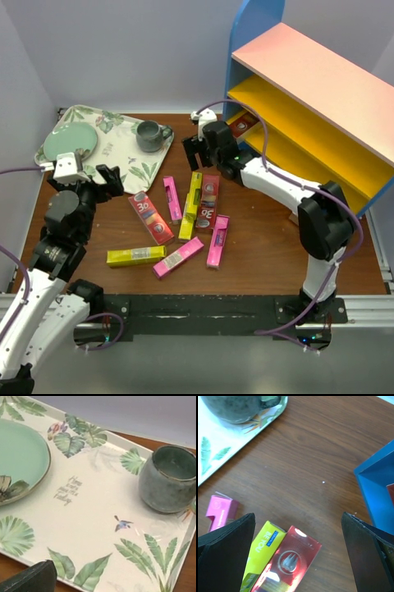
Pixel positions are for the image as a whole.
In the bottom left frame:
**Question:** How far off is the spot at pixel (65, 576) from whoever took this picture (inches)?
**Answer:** 17 in

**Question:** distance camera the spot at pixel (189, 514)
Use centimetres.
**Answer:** 52 cm

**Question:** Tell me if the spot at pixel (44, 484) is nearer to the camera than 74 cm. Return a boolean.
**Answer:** true

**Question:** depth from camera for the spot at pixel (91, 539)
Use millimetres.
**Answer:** 475 mm

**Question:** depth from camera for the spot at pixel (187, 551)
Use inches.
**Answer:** 18 in

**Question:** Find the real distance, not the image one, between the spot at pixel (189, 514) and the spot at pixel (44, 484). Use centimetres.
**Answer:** 24 cm

